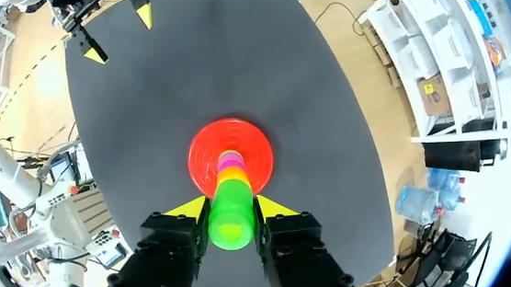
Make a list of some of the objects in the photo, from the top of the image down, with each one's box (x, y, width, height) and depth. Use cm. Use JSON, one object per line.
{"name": "cardboard box", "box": [362, 24, 18, 24], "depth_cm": 118.2}
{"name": "cardboard box", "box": [373, 44, 19, 22], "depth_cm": 115.2}
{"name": "cardboard box", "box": [387, 66, 16, 22], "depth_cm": 112.1}
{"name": "red plate", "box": [188, 118, 86, 80], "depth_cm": 37.9}

